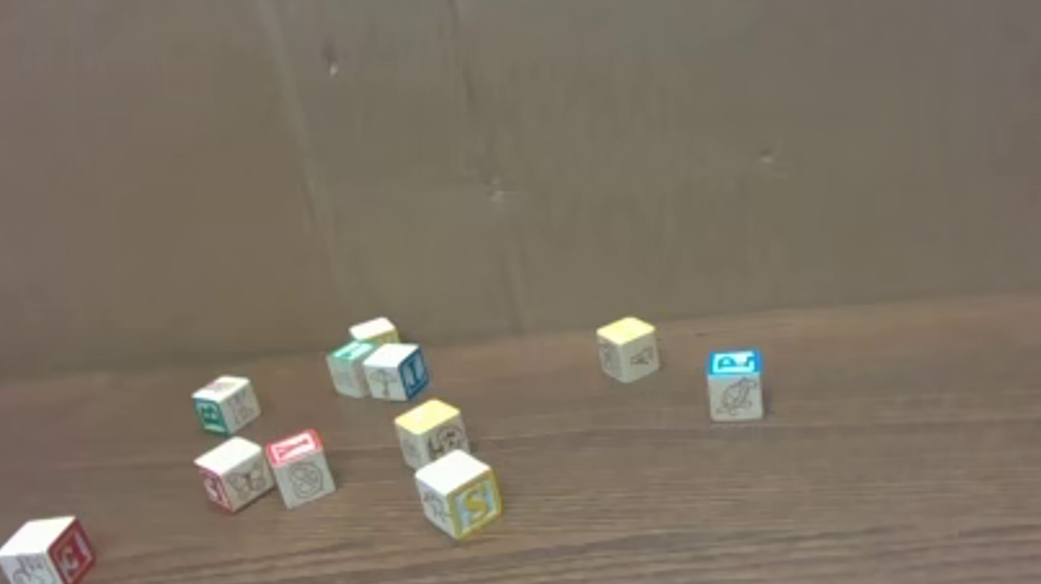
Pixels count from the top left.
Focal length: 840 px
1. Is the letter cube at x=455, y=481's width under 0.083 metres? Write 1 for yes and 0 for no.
1
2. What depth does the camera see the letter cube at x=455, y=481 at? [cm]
42.7 centimetres
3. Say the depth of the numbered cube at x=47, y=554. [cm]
44.1 centimetres
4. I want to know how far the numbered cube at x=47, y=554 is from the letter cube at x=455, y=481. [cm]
22.3 centimetres
